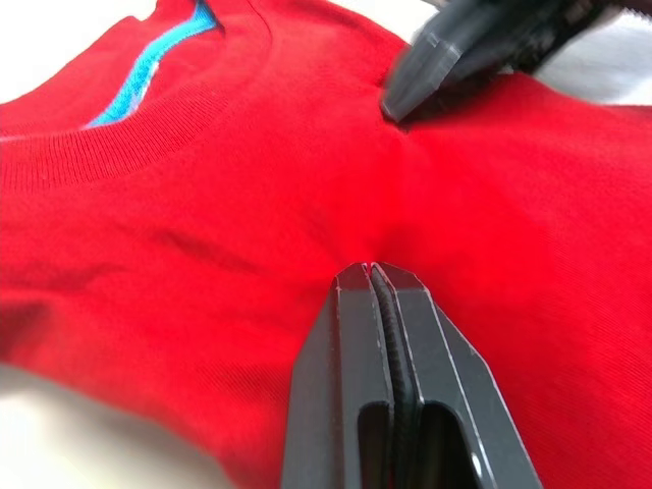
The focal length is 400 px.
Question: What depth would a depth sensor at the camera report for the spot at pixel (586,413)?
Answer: Roughly 7.1 cm.

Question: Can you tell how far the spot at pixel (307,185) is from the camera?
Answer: Roughly 11.0 cm.

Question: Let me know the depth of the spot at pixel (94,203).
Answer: Roughly 10.4 cm.

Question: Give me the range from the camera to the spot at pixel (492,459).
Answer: Roughly 5.1 cm.

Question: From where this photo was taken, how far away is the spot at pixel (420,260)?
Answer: Roughly 10.0 cm.

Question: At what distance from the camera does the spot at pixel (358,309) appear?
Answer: Roughly 7.0 cm.

